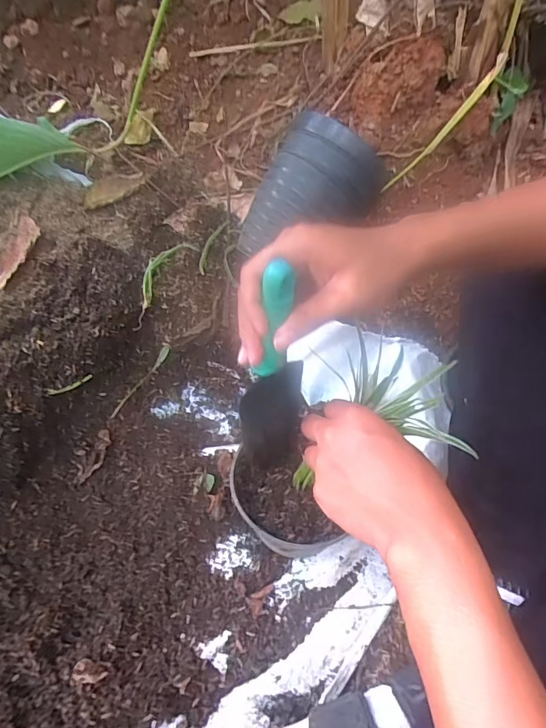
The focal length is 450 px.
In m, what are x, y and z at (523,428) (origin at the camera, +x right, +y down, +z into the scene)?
(0.229, 0.059, 0.415)

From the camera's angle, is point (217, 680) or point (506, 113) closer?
point (217, 680)

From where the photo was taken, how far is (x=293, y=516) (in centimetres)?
42.1

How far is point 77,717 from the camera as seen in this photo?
1.249 ft

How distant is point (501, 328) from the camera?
1.346 feet

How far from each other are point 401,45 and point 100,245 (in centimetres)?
49.1

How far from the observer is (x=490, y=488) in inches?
16.39

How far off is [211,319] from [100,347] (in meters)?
0.140

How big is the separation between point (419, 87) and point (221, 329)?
17.09 inches

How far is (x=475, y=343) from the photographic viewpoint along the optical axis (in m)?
0.421

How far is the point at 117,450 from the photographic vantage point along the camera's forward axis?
0.522 meters

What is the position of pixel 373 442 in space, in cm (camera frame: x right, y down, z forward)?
(7.2, 5.6, 32.4)

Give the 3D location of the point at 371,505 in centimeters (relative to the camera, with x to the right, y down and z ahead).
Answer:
(6.7, 9.6, 30.6)

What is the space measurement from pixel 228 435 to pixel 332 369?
156 millimetres

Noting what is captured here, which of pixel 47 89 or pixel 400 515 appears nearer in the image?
pixel 400 515

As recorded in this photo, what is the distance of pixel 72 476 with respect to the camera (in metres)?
0.502

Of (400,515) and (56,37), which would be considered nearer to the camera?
(400,515)

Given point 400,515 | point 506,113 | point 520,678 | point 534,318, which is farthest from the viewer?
point 506,113

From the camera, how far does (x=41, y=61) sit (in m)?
0.830

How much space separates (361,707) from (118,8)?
3.548 feet

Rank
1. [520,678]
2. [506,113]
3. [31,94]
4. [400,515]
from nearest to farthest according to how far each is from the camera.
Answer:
1. [520,678]
2. [400,515]
3. [506,113]
4. [31,94]

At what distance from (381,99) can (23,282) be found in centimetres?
55.1

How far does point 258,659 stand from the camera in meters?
0.433
